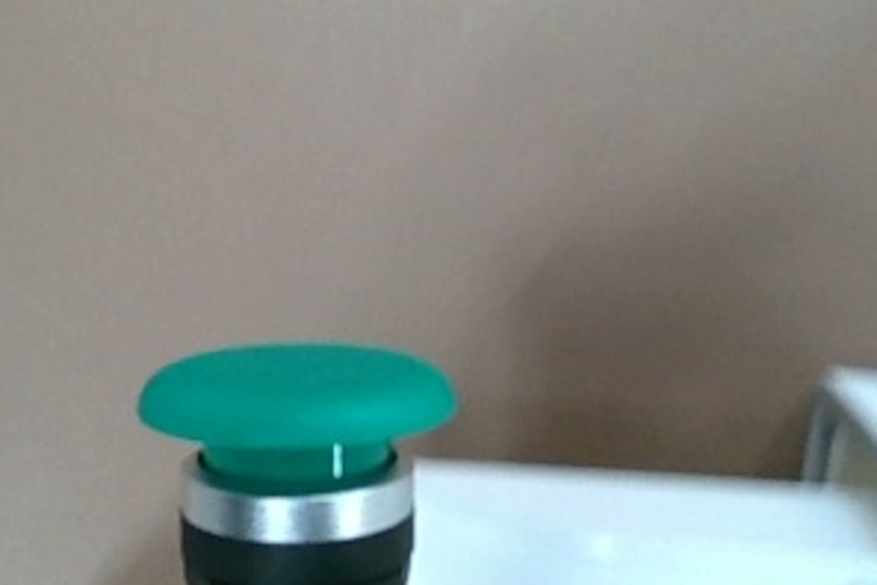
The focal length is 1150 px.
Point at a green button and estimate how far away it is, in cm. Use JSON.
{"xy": [299, 418], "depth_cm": 13.8}
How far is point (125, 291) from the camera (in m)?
0.45
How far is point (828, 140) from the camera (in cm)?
40.9
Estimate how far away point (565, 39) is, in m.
0.41
